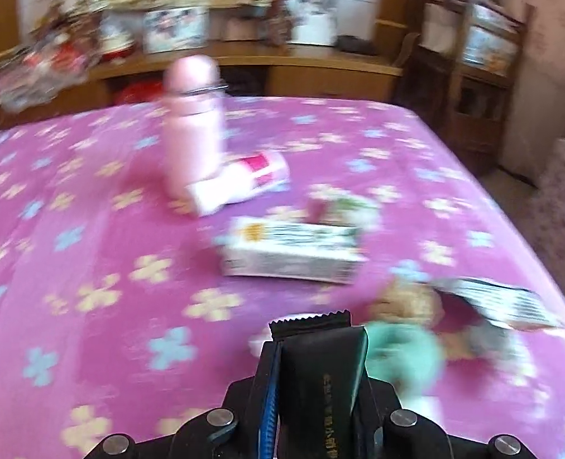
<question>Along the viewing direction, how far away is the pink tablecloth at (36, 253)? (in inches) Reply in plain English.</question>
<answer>Along the camera's viewing axis, the pink tablecloth at (36, 253) is 13.0 inches out.</answer>
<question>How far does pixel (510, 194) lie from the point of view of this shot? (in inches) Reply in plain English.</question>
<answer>Measured from the camera, pixel (510, 194) is 54.5 inches away.</answer>
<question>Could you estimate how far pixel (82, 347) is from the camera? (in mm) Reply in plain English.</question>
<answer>The camera is separated from pixel (82, 347) by 250 millimeters.</answer>
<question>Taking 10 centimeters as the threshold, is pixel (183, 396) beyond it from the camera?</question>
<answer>yes</answer>
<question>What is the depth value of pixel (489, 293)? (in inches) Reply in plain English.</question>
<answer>Pixel (489, 293) has a depth from the camera of 10.1 inches.</answer>
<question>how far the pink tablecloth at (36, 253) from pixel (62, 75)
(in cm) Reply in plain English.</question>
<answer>A string stretched from the pink tablecloth at (36, 253) to pixel (62, 75) would measure 112.9 centimeters.</answer>
